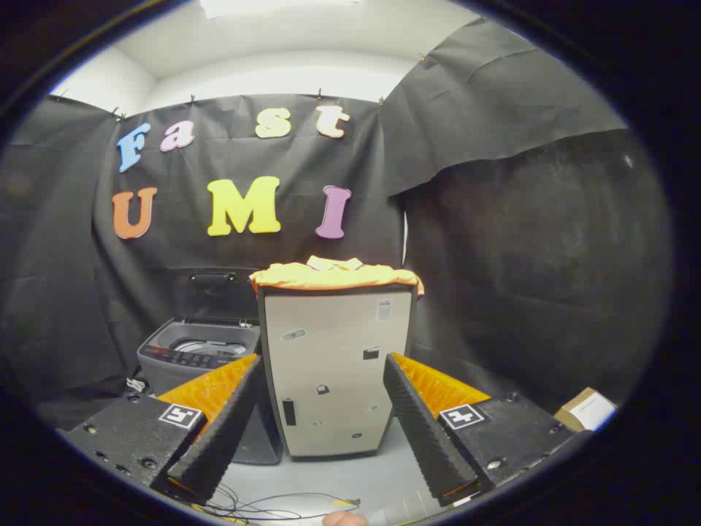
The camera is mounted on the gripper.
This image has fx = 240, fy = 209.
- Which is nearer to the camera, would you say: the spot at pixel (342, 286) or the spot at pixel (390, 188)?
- the spot at pixel (342, 286)
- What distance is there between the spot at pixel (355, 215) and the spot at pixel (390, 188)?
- 23.8 centimeters
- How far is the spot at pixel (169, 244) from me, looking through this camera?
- 91.8 centimeters
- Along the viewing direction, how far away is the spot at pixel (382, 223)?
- 113.9 centimeters
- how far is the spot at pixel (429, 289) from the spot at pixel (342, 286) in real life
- 62.0 centimeters
